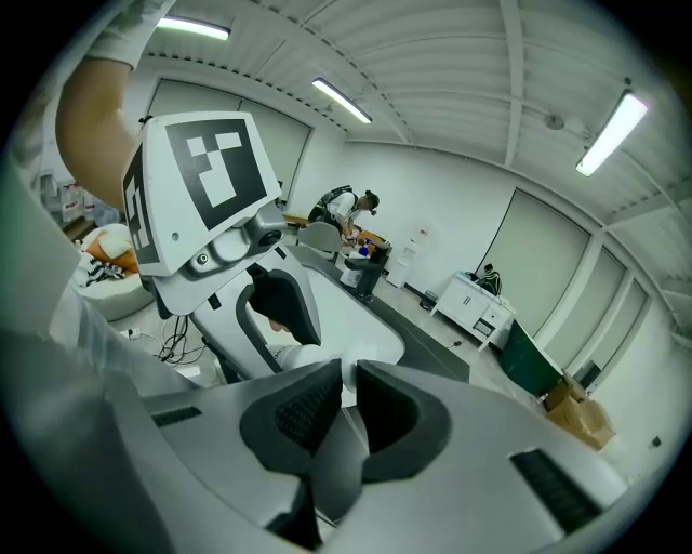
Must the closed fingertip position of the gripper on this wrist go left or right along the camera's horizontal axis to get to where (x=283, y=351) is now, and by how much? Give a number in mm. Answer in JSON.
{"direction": "left", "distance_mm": 56}

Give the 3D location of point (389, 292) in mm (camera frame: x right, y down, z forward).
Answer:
(707, 230, 2777)

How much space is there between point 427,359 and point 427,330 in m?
1.989

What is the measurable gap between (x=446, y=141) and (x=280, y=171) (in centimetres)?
358.8

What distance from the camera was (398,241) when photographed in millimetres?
3234

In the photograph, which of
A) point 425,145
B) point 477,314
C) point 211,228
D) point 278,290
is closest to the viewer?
point 211,228

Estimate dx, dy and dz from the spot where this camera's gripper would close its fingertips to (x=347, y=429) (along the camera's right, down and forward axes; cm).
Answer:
(0.5, 15.8, 7.8)

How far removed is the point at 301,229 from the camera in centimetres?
161.7

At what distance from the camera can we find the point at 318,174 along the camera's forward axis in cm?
377.0

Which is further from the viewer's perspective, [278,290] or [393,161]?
[393,161]

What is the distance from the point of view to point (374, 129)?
9.604 feet

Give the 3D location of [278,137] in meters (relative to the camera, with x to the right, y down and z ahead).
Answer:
(-1.575, -3.168, 2.834)

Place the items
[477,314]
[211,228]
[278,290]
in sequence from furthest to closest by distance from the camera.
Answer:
[477,314] → [278,290] → [211,228]

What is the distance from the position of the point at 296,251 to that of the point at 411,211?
294.0 centimetres

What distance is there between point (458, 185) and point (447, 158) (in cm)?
60.1

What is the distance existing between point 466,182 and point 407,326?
126.14 inches

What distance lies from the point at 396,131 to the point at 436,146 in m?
0.806

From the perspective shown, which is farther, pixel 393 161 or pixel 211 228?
pixel 393 161

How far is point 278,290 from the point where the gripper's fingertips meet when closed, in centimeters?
9.2

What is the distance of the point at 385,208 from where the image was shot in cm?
330.5

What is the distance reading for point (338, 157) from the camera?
3.760 m

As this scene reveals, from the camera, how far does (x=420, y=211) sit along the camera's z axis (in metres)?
2.873

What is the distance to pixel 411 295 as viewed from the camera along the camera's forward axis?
298.1 centimetres

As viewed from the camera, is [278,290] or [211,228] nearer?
[211,228]

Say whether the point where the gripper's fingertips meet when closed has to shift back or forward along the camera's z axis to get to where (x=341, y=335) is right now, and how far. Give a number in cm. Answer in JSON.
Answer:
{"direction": "forward", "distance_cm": 31.1}

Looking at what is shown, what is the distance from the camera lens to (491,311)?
1.898 m

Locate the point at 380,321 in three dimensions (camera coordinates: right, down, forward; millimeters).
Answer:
(91, 124, 467)
